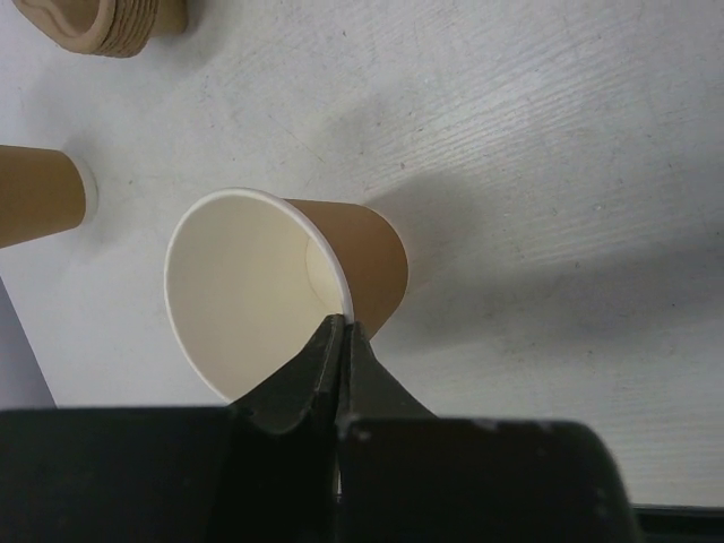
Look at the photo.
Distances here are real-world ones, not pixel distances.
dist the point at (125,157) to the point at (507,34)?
11.3 inches.
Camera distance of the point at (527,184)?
8.0 inches.
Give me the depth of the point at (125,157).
13.4 inches.
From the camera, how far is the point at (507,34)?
7.5 inches.
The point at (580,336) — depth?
8.2 inches.
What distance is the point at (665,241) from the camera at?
7.1 inches.
